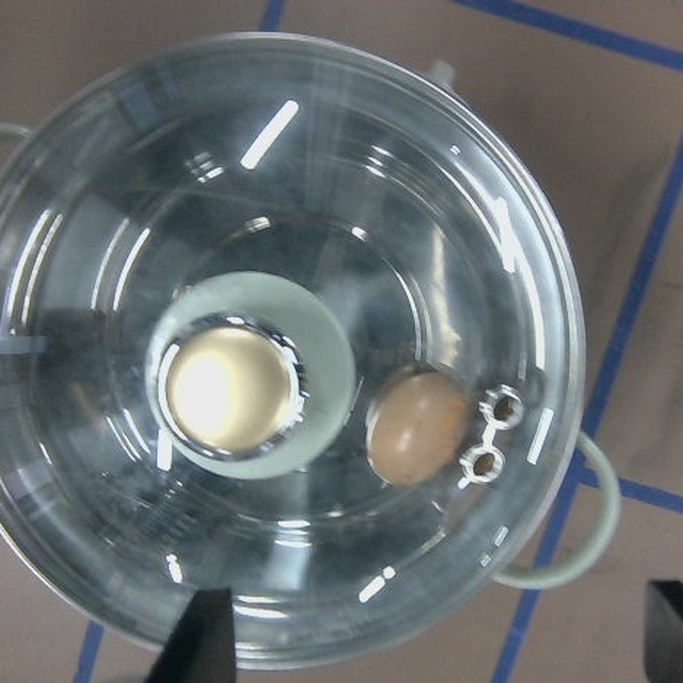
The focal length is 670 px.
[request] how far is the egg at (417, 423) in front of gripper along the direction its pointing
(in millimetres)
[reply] 159 mm
